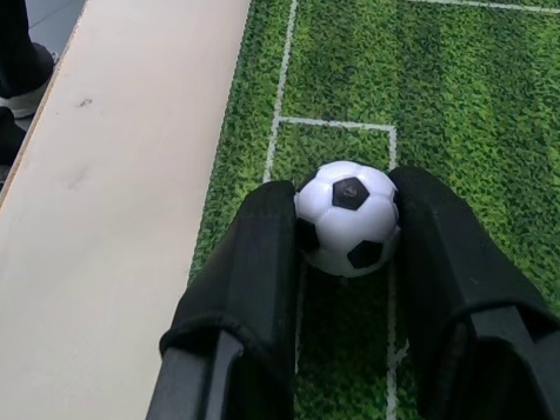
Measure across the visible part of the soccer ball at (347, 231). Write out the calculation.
Real span ≈ 2.1 cm
Edges: (343, 160), (350, 276)
Span in pixels = √((350 - 343)² + (276 - 160)²) = 116 px
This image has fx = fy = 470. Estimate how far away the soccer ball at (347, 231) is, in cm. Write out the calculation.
Distance = focal length × real span / span in pixels = 470 × 2.1 / 116 = 8.5 cm
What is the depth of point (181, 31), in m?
0.13
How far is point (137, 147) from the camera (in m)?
0.11
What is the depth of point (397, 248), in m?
0.09
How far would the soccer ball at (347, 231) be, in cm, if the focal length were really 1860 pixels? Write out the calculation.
Distance = focal length × real span / span in pixels = 1860 × 2.1 / 116 = 33.7 cm
